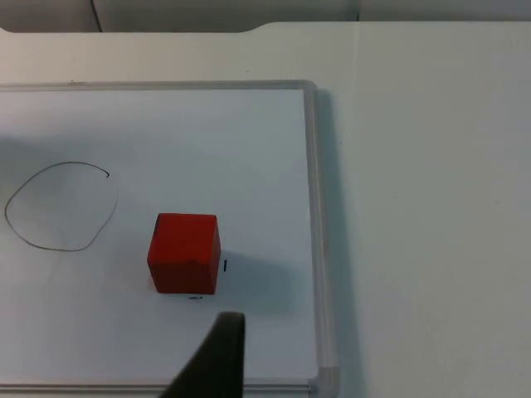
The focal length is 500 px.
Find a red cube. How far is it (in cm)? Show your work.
Position in the image: (185, 249)
Edge pixels: (183, 292), (185, 214)
Apparent span = √((185 - 183)² + (292 - 214)²) = 78 px
True span ≈ 6.6 cm
Depth = focal length · true span / apparent span = 500 · 6.6 / 78 = 42.3 cm
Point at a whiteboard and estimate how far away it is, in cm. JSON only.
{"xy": [221, 152], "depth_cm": 54.2}
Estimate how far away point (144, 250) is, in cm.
45.8
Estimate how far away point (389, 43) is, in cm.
69.1
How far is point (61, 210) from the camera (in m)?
0.492
